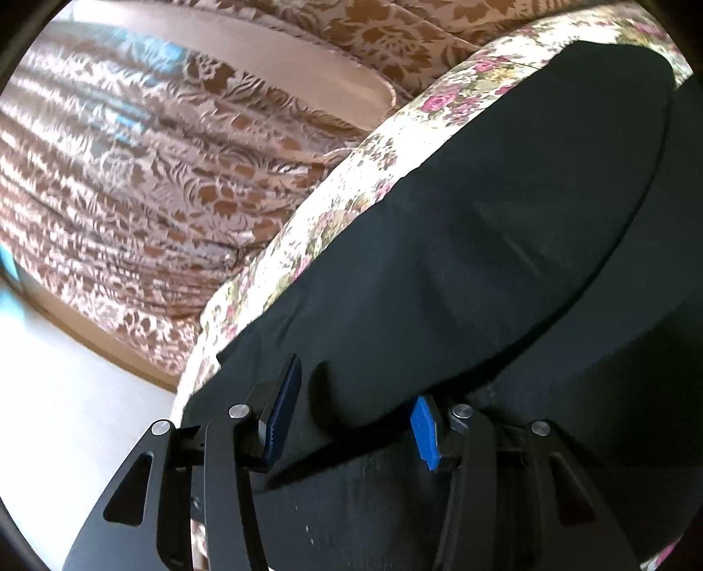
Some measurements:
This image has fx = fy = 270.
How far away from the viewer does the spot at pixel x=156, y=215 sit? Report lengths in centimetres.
49.4 centimetres
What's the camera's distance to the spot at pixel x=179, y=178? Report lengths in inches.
17.5 inches
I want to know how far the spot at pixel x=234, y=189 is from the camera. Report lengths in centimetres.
50.4 centimetres
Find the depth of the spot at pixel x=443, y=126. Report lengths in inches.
9.7 inches
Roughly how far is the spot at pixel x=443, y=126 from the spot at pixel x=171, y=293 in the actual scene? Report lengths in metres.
0.816 metres
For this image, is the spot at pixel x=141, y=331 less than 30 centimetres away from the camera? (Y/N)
N
